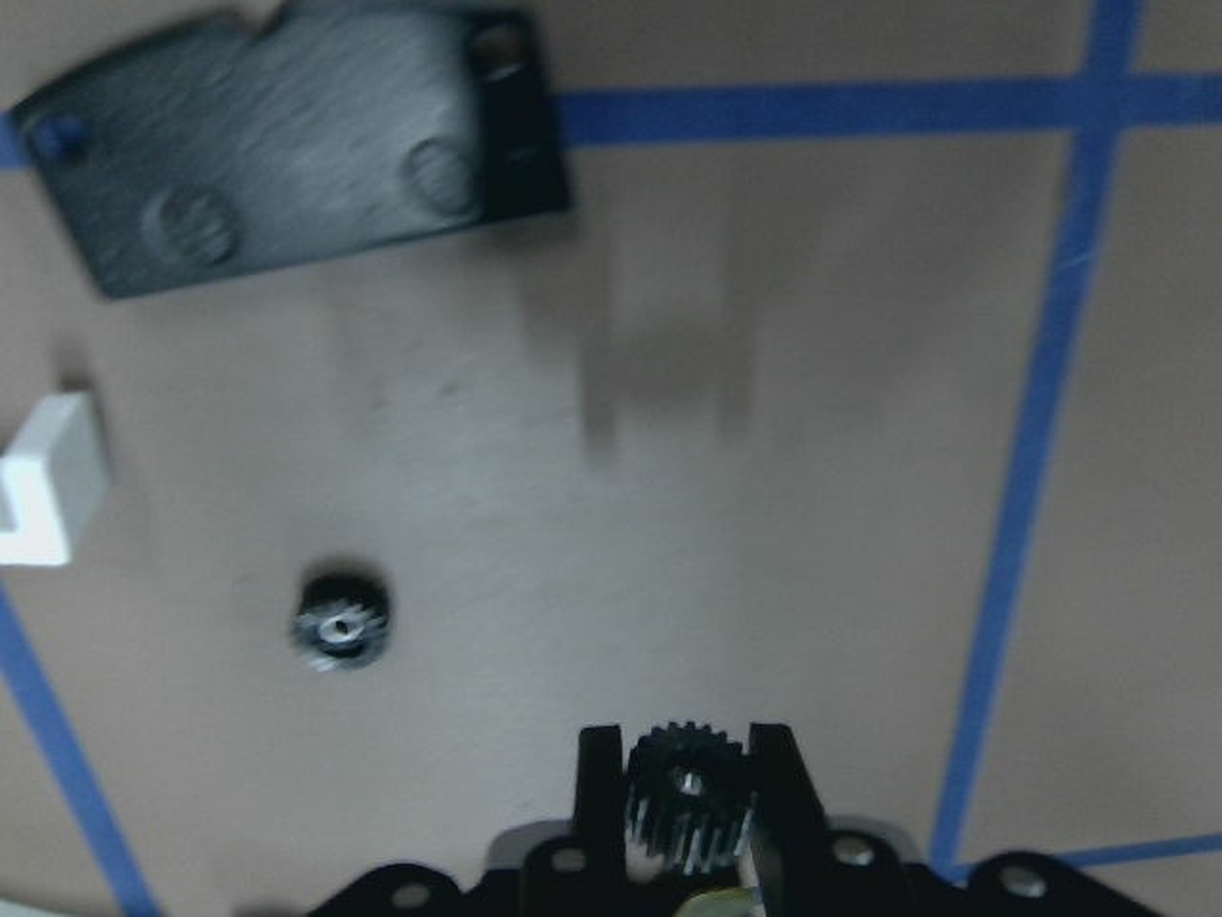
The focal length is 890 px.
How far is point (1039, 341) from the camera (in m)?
0.196
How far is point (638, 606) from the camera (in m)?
0.220
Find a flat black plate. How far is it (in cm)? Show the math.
Position in the image: (287, 163)
Edges: (41, 181), (546, 80)
Apparent size = √((546 - 41)² + (181 - 80)²) = 515 px
Real size ≈ 8.7 cm
Distance = focal length · real size / apparent size = 890 · 8.7 / 515 = 15.0 cm
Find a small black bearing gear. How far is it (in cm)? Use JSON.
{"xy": [686, 788], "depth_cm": 13.4}
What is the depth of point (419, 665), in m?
0.222
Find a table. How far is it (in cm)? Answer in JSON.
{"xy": [764, 516], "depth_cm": 21.1}
